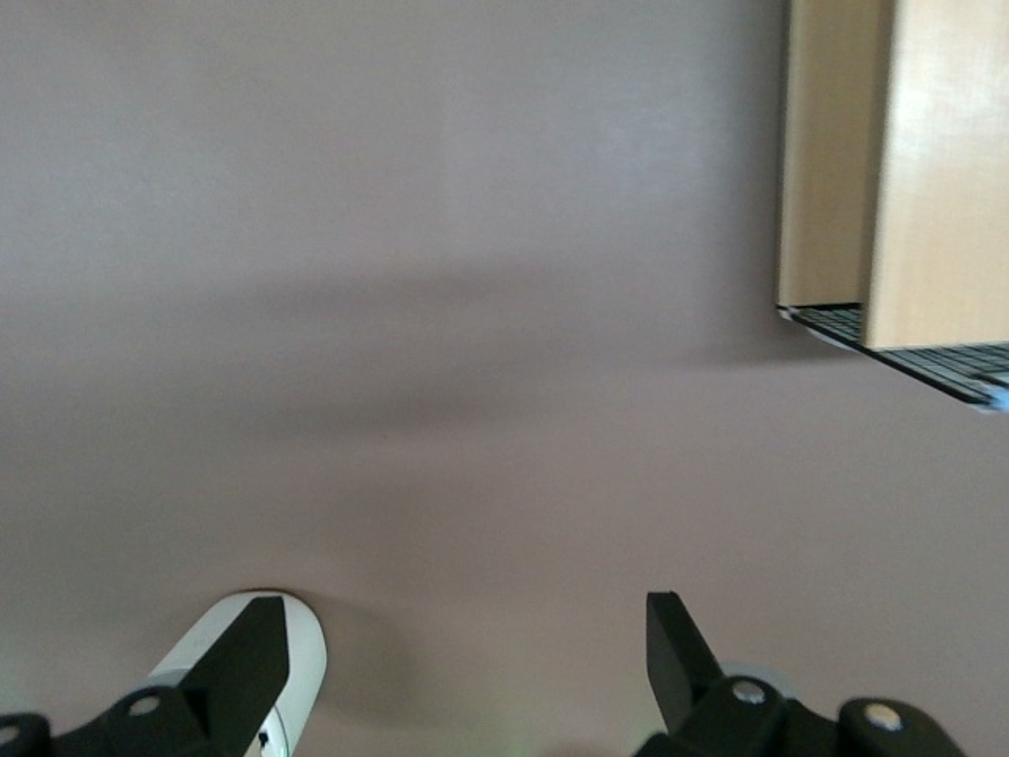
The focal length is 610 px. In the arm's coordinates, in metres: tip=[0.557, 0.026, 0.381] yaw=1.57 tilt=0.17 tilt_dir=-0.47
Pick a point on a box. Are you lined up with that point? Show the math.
Box: at (899, 174)
Spot straight below the gripper: (536, 317)
Gap right in the image ≈ 0.212 m
Gap up in the image ≈ 0.106 m
Image right, in the arm's axes = (cos(yaw), sin(yaw)) = (cos(1.57), sin(1.57)) = (0.001, 1.000)
Image up, in the arm's axes = (-sin(yaw), cos(yaw)) = (-1.000, 0.001)
Move = gap right · image right + gap up · image up = 0.212 · (0.001, 1.000) + 0.106 · (-1.000, 0.001) = (-0.106, 0.212) m
Target = tip + move = (0.557, 0.026) + (-0.106, 0.212) = (0.451, 0.238) m
Length of the move = √((-0.106)² + 0.212²) = 0.237 m
Lined up (within 0.02 m)? 0.237 ≥ 0.02, so no
